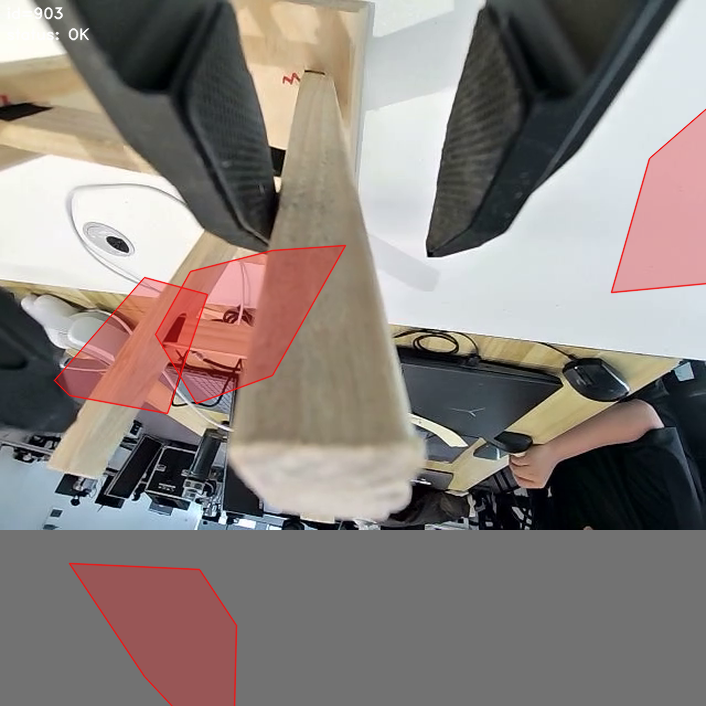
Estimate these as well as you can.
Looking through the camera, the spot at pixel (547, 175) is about 0.061 meters away.
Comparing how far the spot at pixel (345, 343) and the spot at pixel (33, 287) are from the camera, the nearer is the spot at pixel (345, 343).
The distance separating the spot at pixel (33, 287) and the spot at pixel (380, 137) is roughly 0.674 meters.
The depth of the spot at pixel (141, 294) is 0.526 meters.
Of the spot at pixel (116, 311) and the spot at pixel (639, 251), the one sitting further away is the spot at pixel (116, 311).
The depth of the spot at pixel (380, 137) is 0.263 meters.
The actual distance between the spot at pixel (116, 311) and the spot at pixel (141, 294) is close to 0.135 meters.
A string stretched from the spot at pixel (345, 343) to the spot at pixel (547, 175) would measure 0.048 meters.
